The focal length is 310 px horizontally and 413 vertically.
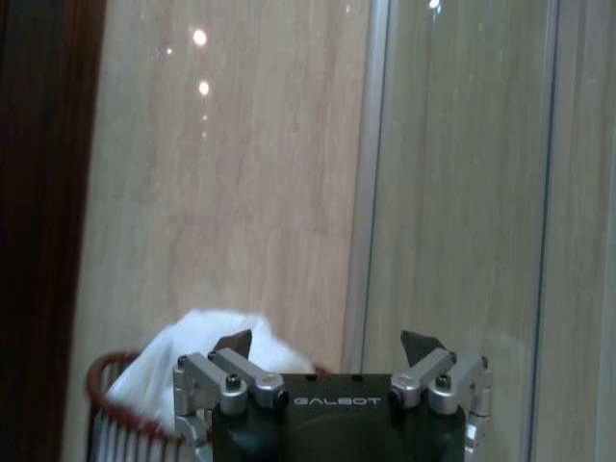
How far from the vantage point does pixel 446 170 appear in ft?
1.540

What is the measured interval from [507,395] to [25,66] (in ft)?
2.838

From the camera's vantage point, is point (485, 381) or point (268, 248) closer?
point (485, 381)

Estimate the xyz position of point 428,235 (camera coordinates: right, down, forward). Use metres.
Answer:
(0.185, 0.003, 0.492)

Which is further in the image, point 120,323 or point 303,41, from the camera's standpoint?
point 303,41

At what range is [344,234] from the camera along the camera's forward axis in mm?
665

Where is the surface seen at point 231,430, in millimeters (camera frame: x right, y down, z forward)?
(-28, 52, 109)

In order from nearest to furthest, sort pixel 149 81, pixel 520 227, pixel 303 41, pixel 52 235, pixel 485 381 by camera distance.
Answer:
pixel 485 381, pixel 520 227, pixel 52 235, pixel 149 81, pixel 303 41

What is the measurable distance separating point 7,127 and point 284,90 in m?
0.512

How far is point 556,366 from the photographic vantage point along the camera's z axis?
0.996ft

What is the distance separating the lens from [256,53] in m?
0.613

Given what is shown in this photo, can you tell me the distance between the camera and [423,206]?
1.668ft

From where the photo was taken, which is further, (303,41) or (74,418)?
(303,41)

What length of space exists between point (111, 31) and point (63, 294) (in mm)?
341

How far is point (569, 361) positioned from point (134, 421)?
1.533 ft

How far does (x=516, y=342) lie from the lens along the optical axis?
1.109ft

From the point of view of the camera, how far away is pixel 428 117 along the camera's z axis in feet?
1.709

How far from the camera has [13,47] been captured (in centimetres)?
57.2

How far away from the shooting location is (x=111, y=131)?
53.3 centimetres

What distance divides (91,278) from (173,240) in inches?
5.41

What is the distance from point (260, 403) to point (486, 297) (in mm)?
352

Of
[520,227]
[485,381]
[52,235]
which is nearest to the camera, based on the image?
[485,381]

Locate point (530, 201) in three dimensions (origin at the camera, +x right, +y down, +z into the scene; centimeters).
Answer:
(24.1, -2.5, 34.1)
